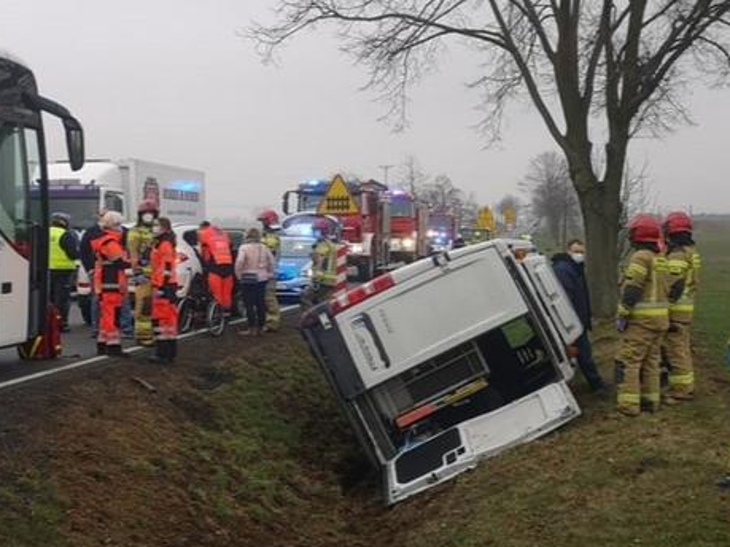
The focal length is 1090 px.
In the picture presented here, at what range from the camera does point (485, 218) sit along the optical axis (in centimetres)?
3477

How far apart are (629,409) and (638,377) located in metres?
0.32

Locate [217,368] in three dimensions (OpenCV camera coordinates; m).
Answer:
(-1.80, 1.15, 13.11)

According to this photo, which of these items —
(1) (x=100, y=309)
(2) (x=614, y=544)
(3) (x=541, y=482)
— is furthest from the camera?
(1) (x=100, y=309)

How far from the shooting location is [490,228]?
3553 cm

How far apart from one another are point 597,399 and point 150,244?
5513mm

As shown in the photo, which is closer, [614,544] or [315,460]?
[614,544]

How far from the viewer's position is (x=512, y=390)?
11.7 metres

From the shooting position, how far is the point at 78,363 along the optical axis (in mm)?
12313

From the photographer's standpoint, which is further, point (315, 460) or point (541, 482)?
point (315, 460)

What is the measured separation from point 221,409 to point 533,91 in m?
11.3

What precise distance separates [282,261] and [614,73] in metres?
7.31

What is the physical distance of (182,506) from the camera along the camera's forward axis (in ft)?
28.3

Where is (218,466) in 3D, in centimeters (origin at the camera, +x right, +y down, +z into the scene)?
(-135, 178, 995)

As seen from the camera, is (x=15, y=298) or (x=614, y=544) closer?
(x=614, y=544)

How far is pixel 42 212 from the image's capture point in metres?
11.8

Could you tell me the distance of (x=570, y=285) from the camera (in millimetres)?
12461

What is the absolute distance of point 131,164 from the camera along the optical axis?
2784 cm

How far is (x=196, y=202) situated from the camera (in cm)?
3421

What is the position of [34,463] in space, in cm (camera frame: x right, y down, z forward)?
(-241, 138, 778)

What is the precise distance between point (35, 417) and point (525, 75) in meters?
13.9

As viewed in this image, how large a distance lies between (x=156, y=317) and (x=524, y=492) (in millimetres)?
5477

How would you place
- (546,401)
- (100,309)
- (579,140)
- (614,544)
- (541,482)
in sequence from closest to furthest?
(614,544), (541,482), (546,401), (100,309), (579,140)
